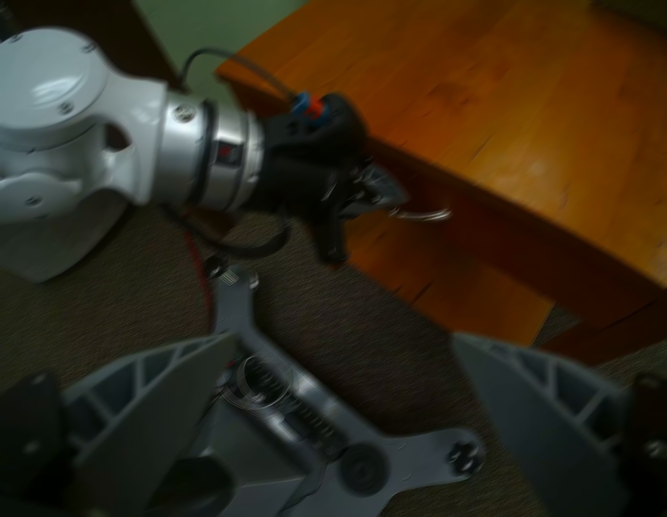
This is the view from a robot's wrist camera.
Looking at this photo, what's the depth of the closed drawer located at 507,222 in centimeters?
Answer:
25.2
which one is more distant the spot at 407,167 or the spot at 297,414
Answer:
spot at 297,414
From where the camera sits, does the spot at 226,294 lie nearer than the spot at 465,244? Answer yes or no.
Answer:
no
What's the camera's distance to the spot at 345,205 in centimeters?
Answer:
28.2
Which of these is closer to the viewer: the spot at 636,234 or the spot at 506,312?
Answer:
spot at 636,234
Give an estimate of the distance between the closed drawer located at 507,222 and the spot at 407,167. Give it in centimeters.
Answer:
10.0
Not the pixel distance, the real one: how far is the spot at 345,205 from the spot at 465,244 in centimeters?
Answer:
13.6
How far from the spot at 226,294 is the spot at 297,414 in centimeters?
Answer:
37.0
